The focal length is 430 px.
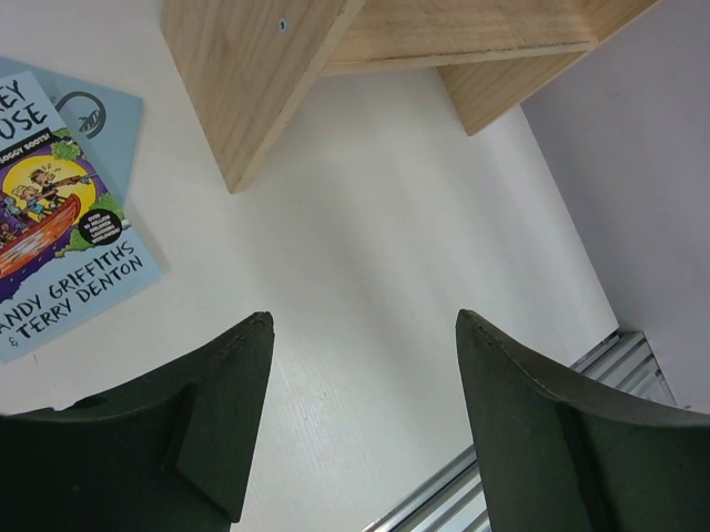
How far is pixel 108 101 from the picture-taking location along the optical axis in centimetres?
41.0

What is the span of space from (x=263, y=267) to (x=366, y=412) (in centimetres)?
19.1

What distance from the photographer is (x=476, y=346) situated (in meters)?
0.120

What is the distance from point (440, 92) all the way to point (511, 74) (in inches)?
4.47

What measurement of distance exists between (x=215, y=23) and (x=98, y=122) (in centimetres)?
14.8

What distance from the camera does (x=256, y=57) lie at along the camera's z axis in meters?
0.322

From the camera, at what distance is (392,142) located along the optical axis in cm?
58.2

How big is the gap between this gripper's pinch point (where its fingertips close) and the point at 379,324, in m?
0.358

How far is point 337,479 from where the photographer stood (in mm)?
436

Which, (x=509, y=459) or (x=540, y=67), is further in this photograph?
(x=540, y=67)

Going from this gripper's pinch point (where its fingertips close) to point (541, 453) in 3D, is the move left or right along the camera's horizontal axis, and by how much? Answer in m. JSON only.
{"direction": "right", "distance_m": 0.031}

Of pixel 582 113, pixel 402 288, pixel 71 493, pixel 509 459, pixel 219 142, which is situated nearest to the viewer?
pixel 71 493

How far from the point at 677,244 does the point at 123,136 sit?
0.765m

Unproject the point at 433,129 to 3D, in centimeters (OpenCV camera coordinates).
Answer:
(10.5, -20.0, 62.7)

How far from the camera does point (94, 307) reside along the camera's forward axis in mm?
349

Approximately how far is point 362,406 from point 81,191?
336 mm

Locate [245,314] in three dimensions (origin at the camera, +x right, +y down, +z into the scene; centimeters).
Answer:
(-11.5, 4.7, 43.2)

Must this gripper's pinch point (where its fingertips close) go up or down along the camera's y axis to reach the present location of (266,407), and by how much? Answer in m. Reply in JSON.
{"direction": "down", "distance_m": 0.117}

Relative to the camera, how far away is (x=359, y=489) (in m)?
0.444

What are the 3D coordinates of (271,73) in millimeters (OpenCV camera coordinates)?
(-65, -140, 313)

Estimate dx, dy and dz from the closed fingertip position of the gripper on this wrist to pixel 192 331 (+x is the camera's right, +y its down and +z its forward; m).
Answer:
(-0.158, 0.042, 0.254)

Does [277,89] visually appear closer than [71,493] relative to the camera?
No

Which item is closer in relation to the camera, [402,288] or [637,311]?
[402,288]

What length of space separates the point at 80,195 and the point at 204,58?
165mm

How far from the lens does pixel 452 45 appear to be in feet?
1.147

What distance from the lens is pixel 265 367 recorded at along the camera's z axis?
13.8 cm

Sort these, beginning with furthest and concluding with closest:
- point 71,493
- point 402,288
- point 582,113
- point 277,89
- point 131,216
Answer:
point 582,113
point 402,288
point 131,216
point 277,89
point 71,493
